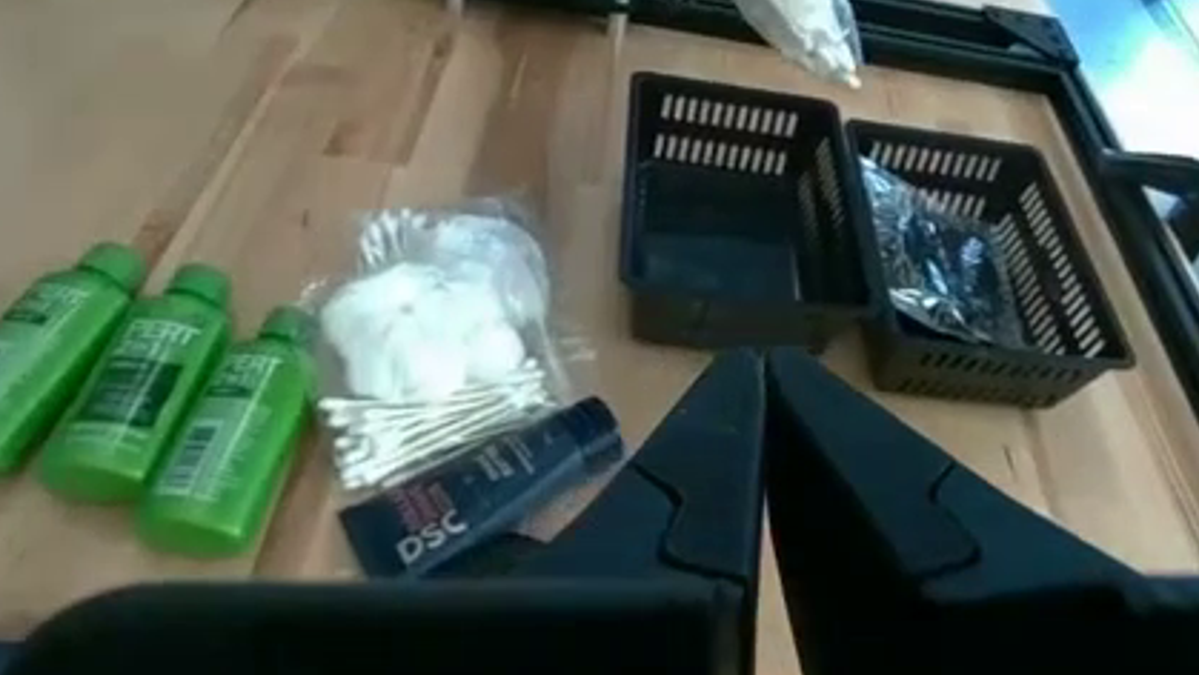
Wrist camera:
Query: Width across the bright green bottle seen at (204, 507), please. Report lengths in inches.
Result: 1.5 in
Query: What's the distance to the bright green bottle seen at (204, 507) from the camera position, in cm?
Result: 30.6 cm
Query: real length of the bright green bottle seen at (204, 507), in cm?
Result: 9.7 cm
